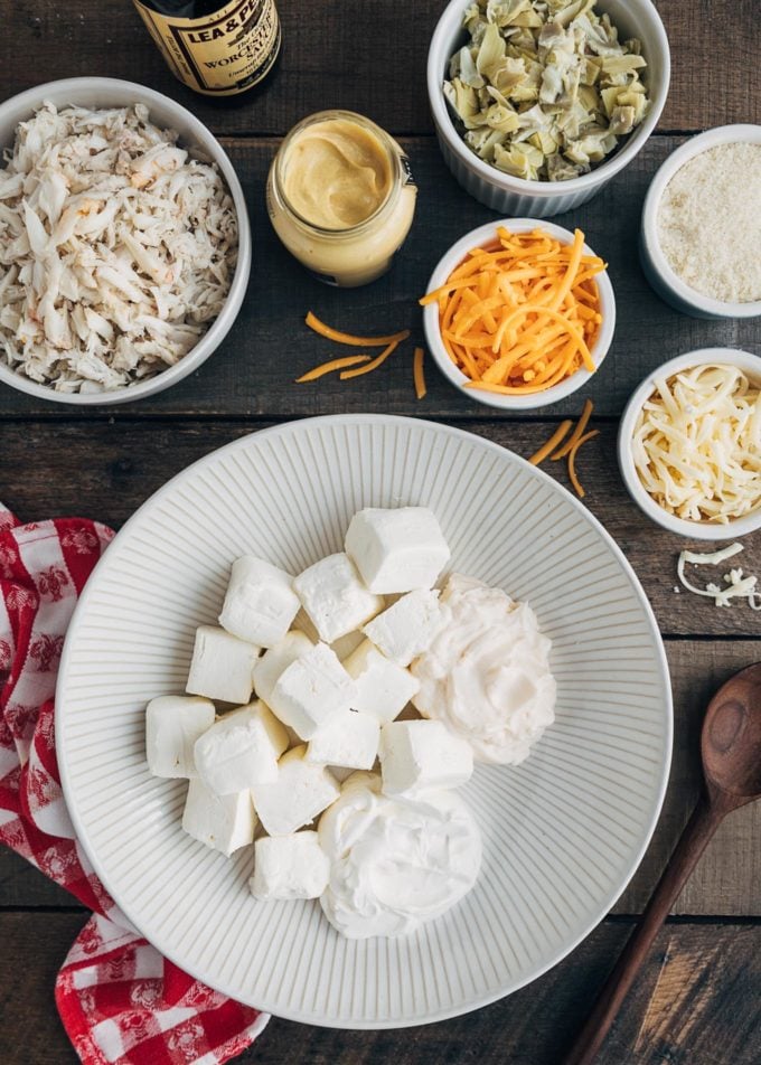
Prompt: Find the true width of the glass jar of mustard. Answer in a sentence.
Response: To grasp the glass jar of mustard, the gripper must open about 6.4 centimetres.

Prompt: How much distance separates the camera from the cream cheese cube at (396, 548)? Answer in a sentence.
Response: The z-distance from the camera to the cream cheese cube at (396, 548) is 59.6 centimetres.

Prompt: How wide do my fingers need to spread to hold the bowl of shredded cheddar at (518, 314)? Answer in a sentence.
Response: For the bowl of shredded cheddar at (518, 314), the width is 8.6 centimetres.

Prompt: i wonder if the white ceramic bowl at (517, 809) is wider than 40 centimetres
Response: nope

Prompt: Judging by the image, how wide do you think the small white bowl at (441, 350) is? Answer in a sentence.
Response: The breadth of the small white bowl at (441, 350) is about 8.7 centimetres.

